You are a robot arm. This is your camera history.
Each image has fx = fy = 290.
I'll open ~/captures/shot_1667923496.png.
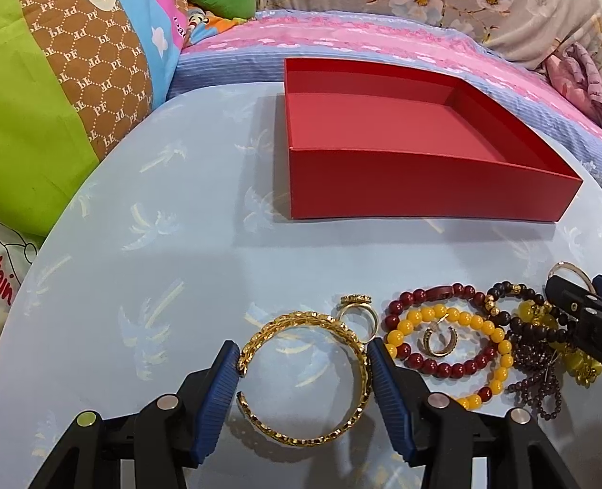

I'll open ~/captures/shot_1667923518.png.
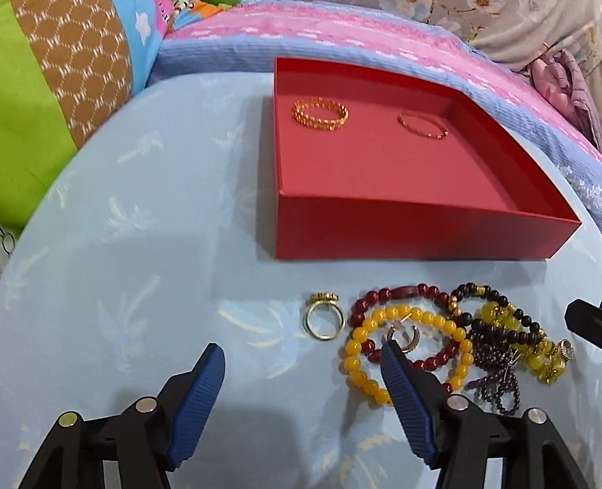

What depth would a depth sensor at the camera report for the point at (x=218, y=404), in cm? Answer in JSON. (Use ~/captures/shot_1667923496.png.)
{"answer_cm": 8.1}
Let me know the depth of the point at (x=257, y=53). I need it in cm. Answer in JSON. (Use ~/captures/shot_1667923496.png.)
{"answer_cm": 39.7}
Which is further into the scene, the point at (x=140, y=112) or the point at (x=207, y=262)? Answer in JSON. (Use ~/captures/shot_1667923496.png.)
{"answer": "point at (x=140, y=112)"}
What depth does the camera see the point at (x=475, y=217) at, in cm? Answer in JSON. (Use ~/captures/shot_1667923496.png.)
{"answer_cm": 18.5}
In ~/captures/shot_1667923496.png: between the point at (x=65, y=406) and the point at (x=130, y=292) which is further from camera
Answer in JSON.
{"answer": "point at (x=130, y=292)"}
